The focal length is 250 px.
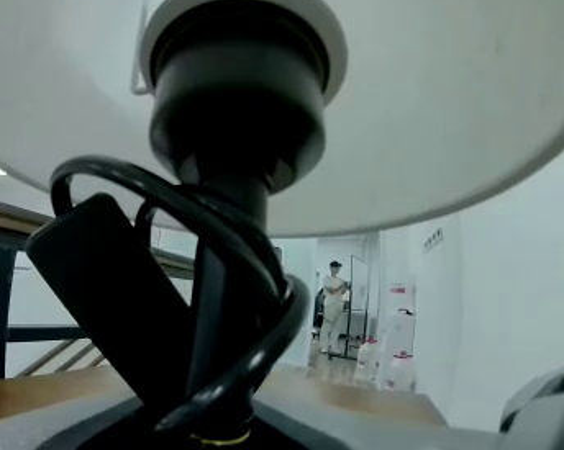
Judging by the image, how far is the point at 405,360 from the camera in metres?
2.24

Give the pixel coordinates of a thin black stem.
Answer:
[222, 390]

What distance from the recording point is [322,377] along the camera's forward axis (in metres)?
2.88

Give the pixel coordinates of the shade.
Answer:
(427, 45)

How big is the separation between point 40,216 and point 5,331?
23.3cm

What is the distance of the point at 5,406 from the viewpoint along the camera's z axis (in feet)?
0.39

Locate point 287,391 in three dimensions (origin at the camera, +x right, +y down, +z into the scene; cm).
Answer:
(2.9, 31.4, 42.1)

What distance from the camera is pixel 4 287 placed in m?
0.24

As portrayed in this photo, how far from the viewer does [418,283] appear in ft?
8.55

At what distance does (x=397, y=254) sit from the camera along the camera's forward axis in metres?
3.24

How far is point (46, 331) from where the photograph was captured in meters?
0.31

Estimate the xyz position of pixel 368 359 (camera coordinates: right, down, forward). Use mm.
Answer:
(1141, 1579, 2878)

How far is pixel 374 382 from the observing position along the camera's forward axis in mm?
2532
